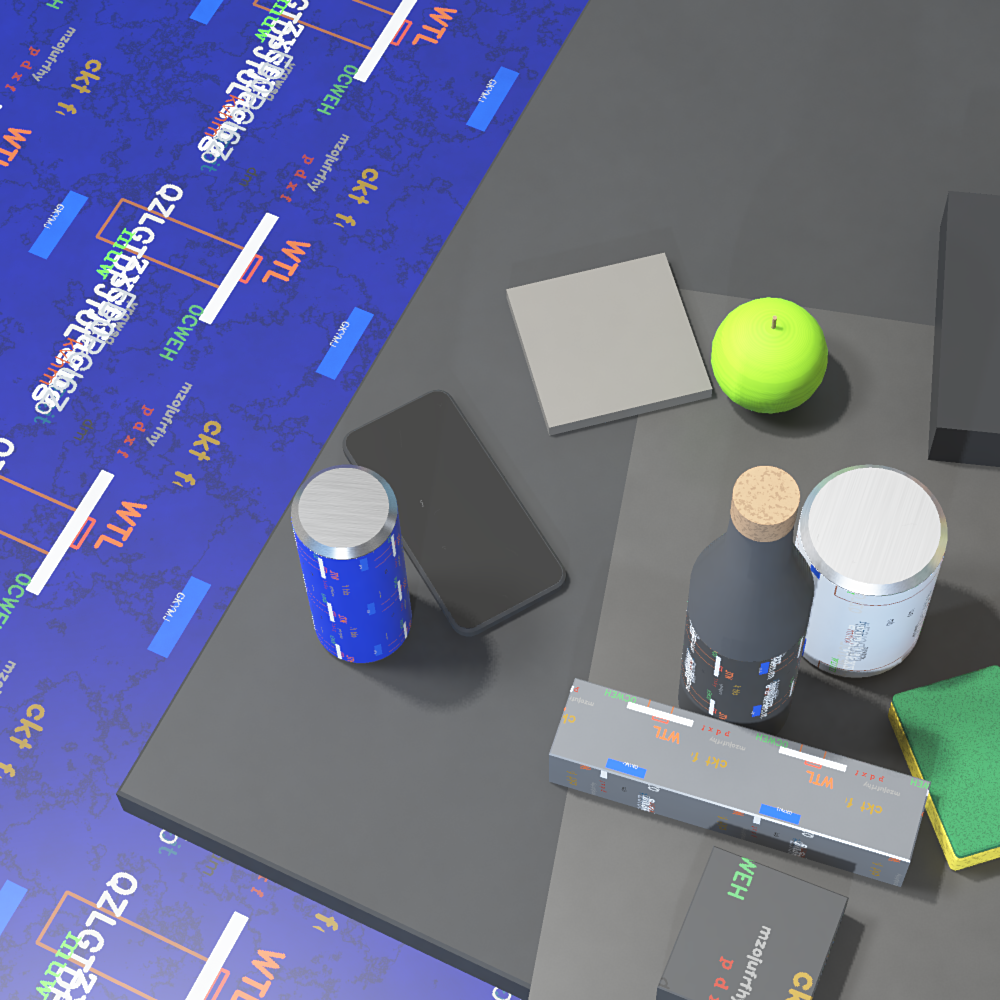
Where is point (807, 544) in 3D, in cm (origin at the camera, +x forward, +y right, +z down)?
(120.9, 15.4, 2.2)

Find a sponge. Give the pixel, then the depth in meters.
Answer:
(956,759), 1.241 meters

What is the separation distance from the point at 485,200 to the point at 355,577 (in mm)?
327

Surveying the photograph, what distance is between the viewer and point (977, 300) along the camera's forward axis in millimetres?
1357

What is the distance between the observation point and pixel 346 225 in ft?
8.125

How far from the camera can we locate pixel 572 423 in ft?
4.460

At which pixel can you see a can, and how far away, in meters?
(869,567), 1.199 meters

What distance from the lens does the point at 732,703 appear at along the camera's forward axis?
1.218 meters

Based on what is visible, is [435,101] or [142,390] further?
[435,101]

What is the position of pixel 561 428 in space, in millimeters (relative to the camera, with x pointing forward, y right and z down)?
(1361, 35, -40)

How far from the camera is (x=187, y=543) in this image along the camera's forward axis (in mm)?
2310

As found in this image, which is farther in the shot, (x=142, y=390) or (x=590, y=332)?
(x=142, y=390)

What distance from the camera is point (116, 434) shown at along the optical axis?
2368mm

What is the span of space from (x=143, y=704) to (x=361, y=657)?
0.981 m

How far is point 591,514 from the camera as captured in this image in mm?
1341

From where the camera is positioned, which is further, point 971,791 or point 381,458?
point 381,458

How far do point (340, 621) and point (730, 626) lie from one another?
219mm

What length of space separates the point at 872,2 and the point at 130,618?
1052 mm

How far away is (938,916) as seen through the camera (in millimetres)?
1229
